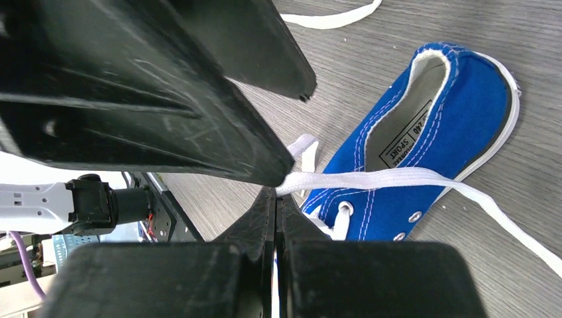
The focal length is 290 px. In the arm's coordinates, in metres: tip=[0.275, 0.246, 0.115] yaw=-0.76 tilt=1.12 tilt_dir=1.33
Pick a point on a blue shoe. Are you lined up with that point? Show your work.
Blue shoe: pixel (438, 124)
Where the gripper would land if lowered straight down: (323, 188)
Offset right in the image ≈ 0.069 m
Offset up in the image ≈ 0.032 m
Image right, in the arm's axes = (cos(yaw), sin(yaw)) = (cos(-0.76), sin(-0.76)) = (0.725, -0.689)
Image up, in the arm's axes = (-sin(yaw), cos(yaw)) = (0.689, 0.725)
Move = offset right × image right + offset up × image up = 0.069 × (0.725, -0.689) + 0.032 × (0.689, 0.725) = (0.072, -0.024) m
New position = tip + move = (0.275, 0.246) + (0.072, -0.024) = (0.347, 0.222) m
Length of the move = √(0.072² + (-0.024)²) = 0.076 m
Lined up (within 0.02 m)? 0.076 ≥ 0.02, so no
